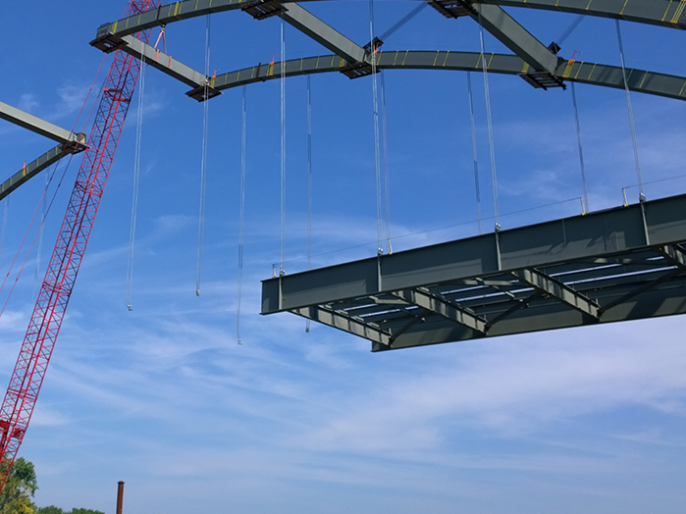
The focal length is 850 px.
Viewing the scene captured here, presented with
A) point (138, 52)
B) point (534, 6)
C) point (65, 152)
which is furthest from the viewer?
point (65, 152)

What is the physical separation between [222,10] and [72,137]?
24.1m

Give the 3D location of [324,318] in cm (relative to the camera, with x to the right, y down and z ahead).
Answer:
(-57, 173, 2423)

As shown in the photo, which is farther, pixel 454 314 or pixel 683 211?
pixel 454 314

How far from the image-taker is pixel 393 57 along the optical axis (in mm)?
28341

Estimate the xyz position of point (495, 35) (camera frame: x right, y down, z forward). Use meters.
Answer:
(4.05, -6.01, 23.59)

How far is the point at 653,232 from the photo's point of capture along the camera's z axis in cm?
1846

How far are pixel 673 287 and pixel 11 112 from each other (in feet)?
120

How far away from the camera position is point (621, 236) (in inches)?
739

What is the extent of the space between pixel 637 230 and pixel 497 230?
3.00m

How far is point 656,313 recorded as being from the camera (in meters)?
22.6

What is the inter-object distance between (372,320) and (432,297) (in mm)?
3068

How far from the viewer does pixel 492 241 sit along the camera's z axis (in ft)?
66.5

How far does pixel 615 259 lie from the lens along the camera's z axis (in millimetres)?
19993

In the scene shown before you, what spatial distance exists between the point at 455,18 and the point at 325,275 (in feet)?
25.2

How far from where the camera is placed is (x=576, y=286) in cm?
2259

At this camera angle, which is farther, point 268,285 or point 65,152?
point 65,152

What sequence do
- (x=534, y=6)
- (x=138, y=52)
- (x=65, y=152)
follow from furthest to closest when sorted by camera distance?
(x=65, y=152) → (x=138, y=52) → (x=534, y=6)

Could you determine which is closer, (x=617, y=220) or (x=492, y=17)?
(x=617, y=220)

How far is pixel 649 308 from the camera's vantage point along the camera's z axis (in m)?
22.8

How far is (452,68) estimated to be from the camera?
1091 inches

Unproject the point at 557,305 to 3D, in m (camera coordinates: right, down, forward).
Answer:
(5.68, 1.29, 23.81)

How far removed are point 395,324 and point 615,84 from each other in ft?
30.0
